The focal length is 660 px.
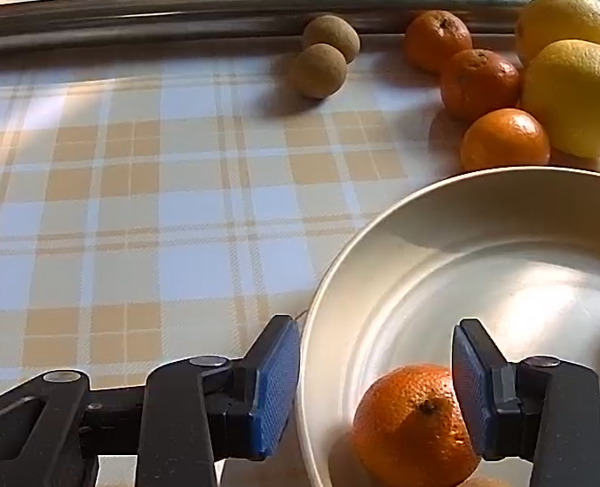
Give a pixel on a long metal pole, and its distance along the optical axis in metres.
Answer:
[30,24], 0.313 metres

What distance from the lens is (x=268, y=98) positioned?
12.23 inches

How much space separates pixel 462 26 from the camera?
32.6cm

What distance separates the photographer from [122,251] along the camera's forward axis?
0.794ft

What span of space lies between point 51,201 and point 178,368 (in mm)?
178

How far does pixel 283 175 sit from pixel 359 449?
133 mm

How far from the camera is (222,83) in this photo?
0.318 m

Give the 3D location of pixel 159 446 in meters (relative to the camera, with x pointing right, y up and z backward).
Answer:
(-0.018, -0.026, -0.081)

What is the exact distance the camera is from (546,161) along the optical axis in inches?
10.26

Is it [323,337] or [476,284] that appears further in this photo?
[476,284]

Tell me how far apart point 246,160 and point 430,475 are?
0.161m

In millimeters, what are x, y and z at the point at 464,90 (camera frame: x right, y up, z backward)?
(74, 69, -289)

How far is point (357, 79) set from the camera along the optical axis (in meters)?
0.327

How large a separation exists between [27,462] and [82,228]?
0.185m

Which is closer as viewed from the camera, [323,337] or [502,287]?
[323,337]

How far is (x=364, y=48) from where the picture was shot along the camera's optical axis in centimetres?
34.6

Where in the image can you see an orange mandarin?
(416, 428)

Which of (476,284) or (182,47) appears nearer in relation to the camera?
(476,284)

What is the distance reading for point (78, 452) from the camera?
0.289 feet
